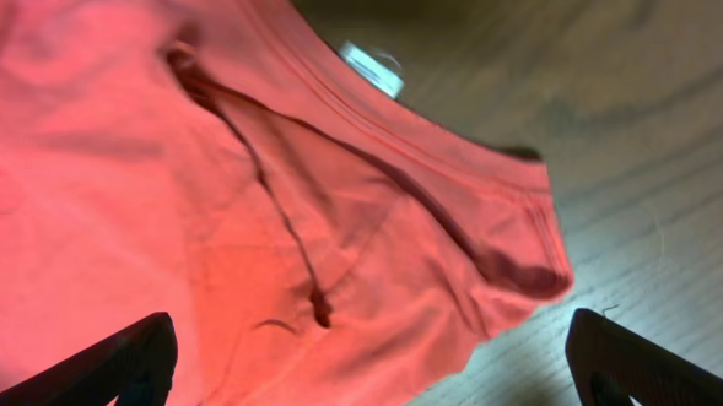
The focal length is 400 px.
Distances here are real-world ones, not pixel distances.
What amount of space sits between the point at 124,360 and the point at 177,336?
0.722 ft

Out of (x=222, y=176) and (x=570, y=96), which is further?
(x=222, y=176)

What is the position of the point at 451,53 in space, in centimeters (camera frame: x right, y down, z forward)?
(4.4, -7.3, 19.2)

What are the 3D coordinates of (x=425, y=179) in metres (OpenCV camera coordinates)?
(0.034, -0.012, 0.210)

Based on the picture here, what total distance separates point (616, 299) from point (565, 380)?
2.19 inches

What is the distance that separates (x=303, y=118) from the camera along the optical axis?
0.710 ft

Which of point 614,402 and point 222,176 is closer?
point 614,402

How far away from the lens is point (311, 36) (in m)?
0.20

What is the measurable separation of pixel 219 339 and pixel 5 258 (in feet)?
0.56

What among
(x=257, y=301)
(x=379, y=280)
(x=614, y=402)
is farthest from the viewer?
(x=257, y=301)

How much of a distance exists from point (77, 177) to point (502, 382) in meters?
0.29

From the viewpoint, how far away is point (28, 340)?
30.5cm

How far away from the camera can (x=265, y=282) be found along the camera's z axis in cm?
24.7

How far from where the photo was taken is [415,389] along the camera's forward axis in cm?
24.3

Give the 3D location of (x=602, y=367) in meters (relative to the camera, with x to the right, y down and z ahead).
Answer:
(0.050, 0.034, 0.081)

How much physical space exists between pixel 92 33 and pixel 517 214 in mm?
260

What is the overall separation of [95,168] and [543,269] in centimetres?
27.5

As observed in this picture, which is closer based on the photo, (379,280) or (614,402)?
(614,402)

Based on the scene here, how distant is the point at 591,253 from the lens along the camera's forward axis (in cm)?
20.1

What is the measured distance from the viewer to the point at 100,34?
0.23 metres

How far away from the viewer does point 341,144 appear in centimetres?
21.6

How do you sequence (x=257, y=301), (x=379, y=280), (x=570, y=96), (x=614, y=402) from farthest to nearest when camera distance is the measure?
(x=257, y=301) > (x=379, y=280) > (x=570, y=96) > (x=614, y=402)

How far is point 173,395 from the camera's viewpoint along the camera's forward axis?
0.29m
